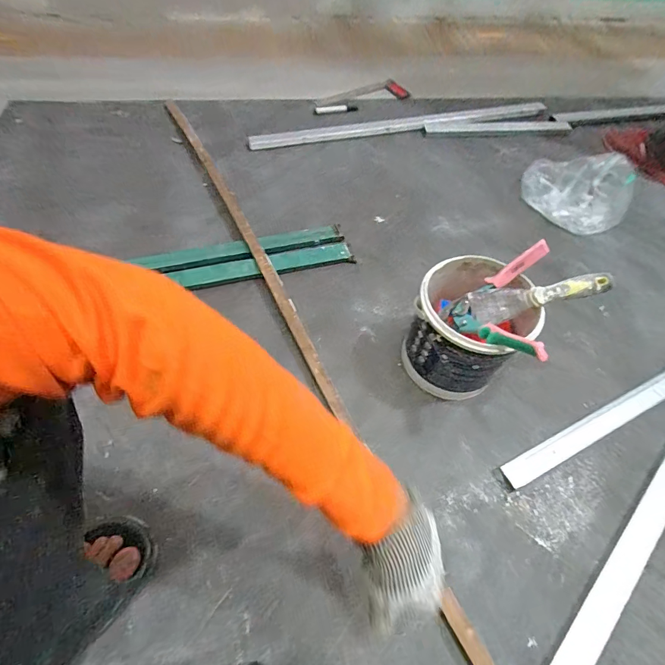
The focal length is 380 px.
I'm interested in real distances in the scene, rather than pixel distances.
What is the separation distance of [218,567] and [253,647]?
108mm

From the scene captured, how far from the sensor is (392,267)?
2.716 ft

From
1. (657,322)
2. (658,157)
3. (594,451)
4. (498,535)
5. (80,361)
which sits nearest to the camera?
(80,361)

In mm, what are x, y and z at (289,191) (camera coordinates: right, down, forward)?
(-116, -378, 1014)

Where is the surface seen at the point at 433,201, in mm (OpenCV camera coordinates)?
(262, -339, 977)

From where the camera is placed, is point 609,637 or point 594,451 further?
point 594,451

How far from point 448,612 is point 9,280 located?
1.951ft

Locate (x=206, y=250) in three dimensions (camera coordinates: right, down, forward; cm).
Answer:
(-28.6, -18.6, 85.7)

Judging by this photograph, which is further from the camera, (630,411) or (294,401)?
(630,411)

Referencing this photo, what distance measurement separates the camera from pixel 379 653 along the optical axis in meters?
0.494

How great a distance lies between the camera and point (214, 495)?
60.1 centimetres

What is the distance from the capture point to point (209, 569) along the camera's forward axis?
1.780 feet

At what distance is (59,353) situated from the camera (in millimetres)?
192

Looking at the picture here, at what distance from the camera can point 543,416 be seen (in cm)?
66.6

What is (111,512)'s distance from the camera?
0.579m

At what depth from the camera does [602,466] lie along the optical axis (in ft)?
2.075

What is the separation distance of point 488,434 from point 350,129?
924 mm

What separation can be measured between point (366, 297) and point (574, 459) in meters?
0.474

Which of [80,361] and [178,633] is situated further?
[178,633]

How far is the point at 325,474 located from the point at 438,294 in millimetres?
509

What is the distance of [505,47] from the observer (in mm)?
1358

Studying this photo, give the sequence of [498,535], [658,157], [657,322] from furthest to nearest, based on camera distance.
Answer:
[658,157] > [657,322] > [498,535]

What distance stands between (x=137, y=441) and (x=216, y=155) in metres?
0.819
